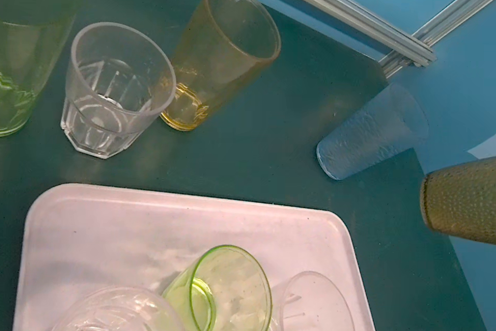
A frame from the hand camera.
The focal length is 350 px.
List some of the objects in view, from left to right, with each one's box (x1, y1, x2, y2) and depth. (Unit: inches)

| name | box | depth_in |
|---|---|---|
| clear plastic cup | [61, 23, 176, 159] | 12.1 |
| clear plastic cup | [316, 84, 429, 180] | 16.8 |

